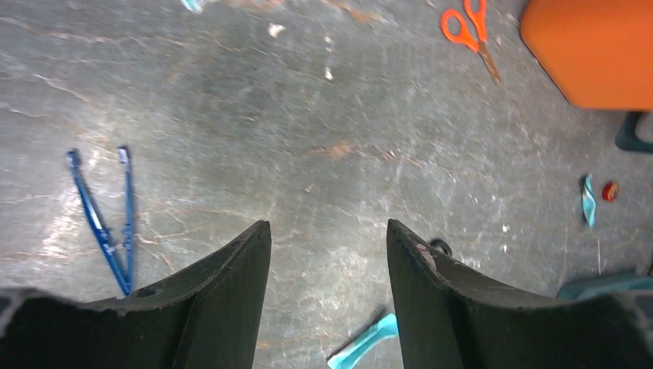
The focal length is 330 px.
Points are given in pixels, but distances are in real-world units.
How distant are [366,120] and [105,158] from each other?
17.9 cm

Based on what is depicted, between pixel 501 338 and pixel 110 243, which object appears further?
pixel 110 243

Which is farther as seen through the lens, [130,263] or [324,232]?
[324,232]

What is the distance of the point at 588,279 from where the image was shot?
476mm

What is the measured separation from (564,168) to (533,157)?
0.213 feet

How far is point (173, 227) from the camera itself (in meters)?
0.219

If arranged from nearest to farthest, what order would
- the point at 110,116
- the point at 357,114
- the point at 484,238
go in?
the point at 110,116
the point at 357,114
the point at 484,238

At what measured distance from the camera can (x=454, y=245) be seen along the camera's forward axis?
340mm

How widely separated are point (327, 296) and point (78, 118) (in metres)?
0.216

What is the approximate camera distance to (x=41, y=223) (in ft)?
0.616

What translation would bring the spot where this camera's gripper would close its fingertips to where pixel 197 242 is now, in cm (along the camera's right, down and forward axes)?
(-9.0, 2.1, 7.9)

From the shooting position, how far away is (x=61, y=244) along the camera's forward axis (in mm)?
194

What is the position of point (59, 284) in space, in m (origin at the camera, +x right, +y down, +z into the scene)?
(-0.164, 0.060, 0.198)

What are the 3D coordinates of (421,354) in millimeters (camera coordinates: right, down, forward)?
(25, 47, 91)

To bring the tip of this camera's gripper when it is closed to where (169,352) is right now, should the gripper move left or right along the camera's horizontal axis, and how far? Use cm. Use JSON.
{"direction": "left", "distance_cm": 2.6}

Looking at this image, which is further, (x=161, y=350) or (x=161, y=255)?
(x=161, y=255)

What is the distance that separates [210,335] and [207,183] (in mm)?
163

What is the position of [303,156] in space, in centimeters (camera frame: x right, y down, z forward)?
(-2.1, -2.2, 24.8)

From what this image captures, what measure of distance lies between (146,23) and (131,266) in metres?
0.149

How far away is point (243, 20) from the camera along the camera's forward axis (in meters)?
0.211

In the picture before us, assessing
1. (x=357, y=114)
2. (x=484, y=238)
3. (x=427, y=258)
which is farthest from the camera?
(x=484, y=238)

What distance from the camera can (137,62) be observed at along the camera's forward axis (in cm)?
19.1

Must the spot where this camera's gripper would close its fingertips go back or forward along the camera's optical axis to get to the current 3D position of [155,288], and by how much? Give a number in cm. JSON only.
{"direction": "back", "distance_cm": 7.3}

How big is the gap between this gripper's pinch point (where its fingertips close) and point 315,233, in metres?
0.119

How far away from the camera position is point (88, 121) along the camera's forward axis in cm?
18.7

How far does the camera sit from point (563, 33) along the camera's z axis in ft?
0.930

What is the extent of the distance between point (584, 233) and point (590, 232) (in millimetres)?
15
